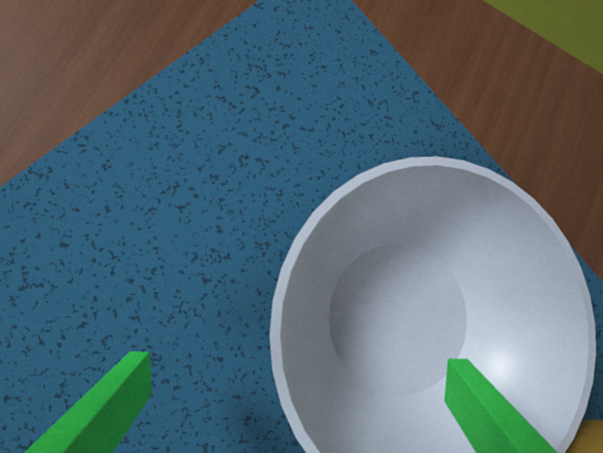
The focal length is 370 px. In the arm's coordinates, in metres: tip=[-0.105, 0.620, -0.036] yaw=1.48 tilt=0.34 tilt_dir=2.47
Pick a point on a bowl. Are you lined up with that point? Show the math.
Bowl: pixel (424, 303)
Where the gripper would land: (291, 366)
Gap right in the image ≈ 0.059 m
Gap up in the image ≈ 0.018 m
Image right, in the arm's axes = (cos(yaw), sin(yaw)) = (cos(1.48), sin(1.48)) = (0.091, 0.996)
Image up, in the arm's axes = (-sin(yaw), cos(yaw)) = (-0.996, 0.091)
Move = gap right × image right + gap up × image up = 0.059 × (0.091, 0.996) + 0.018 × (-0.996, 0.091) = (-0.013, 0.060) m
Goal = tip + move = (-0.105, 0.620) + (-0.013, 0.060) = (-0.118, 0.680) m
Distance to move = √((-0.013)² + 0.060²) = 0.061 m
Lined up (within 0.02 m)? 0.061 ≥ 0.02, so no
